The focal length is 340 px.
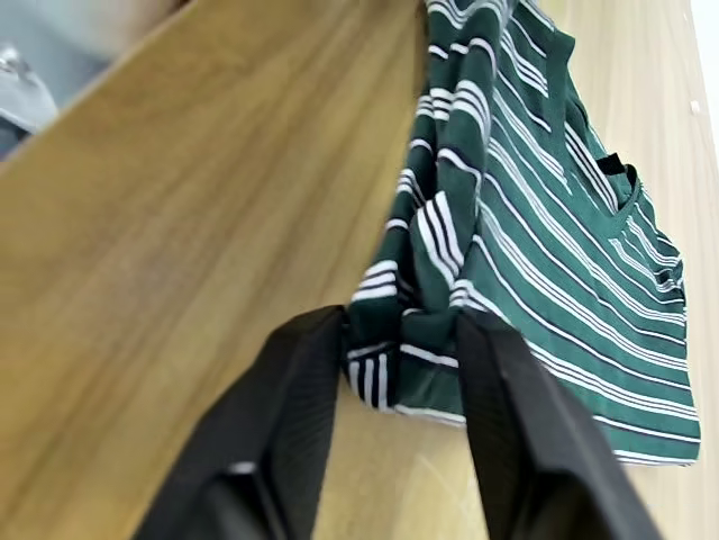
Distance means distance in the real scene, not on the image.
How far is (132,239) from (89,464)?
0.198ft

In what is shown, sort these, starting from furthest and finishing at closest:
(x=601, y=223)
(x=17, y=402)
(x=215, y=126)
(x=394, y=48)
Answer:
1. (x=601, y=223)
2. (x=394, y=48)
3. (x=215, y=126)
4. (x=17, y=402)

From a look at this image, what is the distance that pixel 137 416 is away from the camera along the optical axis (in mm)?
92

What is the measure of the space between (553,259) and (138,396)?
183 millimetres

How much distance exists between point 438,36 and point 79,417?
20.1 centimetres

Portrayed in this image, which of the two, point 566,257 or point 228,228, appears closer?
point 228,228

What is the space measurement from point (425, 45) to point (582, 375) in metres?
0.181

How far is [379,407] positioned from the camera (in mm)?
104

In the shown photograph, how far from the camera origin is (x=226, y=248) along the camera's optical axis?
0.105 m

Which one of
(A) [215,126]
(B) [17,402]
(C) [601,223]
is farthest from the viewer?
(C) [601,223]

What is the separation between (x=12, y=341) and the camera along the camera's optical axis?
84 mm

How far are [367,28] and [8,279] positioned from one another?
0.160 metres

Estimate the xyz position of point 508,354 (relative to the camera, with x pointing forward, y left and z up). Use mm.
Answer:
(70, -30, -14)

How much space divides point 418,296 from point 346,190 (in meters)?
0.051

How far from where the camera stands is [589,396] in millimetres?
173

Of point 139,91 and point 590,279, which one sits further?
point 590,279

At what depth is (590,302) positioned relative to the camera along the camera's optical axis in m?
0.191

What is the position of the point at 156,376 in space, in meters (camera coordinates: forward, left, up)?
(0.094, 0.057, -0.024)

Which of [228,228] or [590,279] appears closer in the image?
[228,228]

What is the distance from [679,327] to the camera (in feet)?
0.822

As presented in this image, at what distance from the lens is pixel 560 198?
0.641 ft

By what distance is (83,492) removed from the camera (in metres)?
0.087

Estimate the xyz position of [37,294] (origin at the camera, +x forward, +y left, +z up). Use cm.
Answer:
(8.8, 8.4, -0.1)
